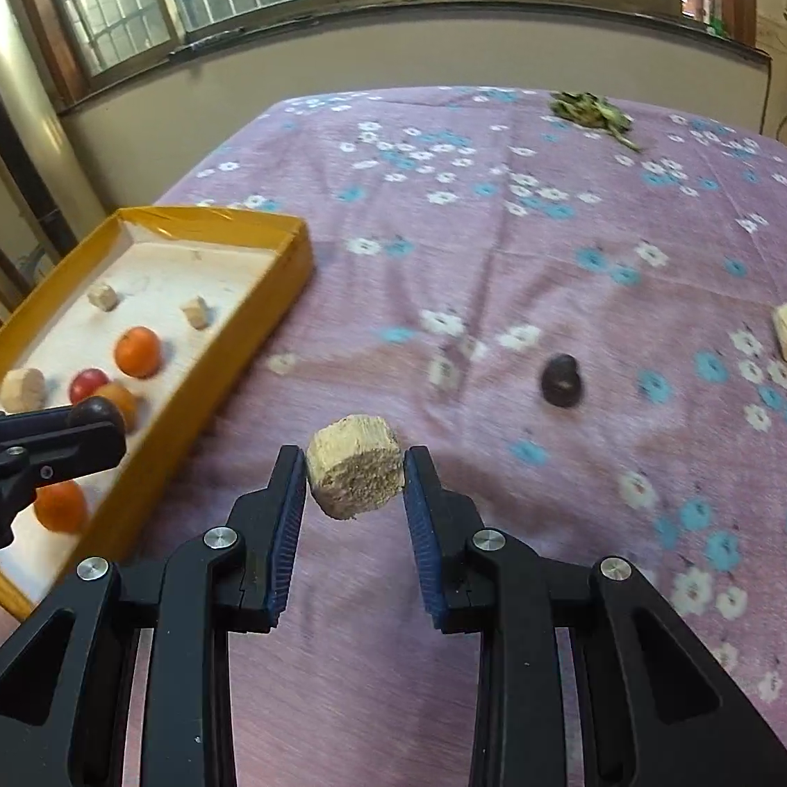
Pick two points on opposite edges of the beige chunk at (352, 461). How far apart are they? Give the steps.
Physical size ≈ 2.7 cm
Opposite edges: (338, 421), (370, 510)
Apparent size = √((370 − 338)² + (510 − 421)²) = 95 px
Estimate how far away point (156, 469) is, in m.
0.20
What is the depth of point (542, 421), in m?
0.20
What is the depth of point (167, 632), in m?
0.05
